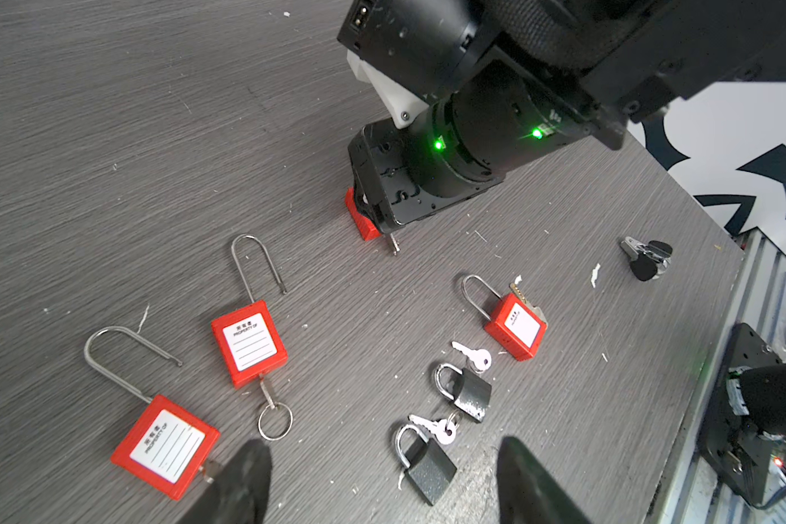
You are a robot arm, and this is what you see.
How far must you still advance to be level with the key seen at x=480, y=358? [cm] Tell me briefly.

20.0 centimetres.

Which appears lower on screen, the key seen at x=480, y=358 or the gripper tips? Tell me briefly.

The gripper tips are lower in the picture.

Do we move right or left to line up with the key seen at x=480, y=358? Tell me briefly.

I'd say right.

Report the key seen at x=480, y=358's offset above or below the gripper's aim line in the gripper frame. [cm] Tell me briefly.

It's 15.0 centimetres down.

